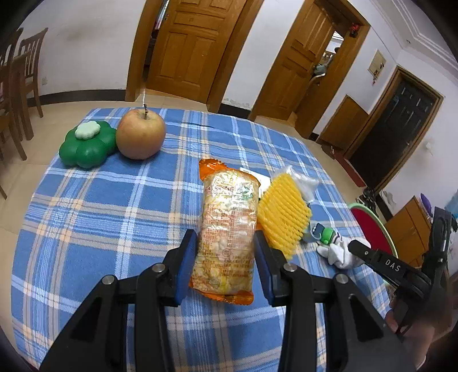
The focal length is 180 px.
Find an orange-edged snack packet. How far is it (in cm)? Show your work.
Position in the image: (229, 226)
Opposite edges: (200, 229), (253, 233)
Apparent span = √((253 − 200)² + (233 − 229)²) = 53 px
Physical span ≈ 3.5 cm
Depth = focal length × physical span ÷ apparent span = 180 × 3.5 ÷ 53 = 11.9 cm
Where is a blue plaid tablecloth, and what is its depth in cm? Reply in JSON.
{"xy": [100, 217], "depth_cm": 14.3}
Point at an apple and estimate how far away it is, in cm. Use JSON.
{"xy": [140, 134], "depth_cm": 18.0}
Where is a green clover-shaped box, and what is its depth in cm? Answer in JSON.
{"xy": [87, 144], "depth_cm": 16.5}
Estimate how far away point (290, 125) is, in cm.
236.4
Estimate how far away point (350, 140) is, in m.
2.320
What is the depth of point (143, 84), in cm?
168.2
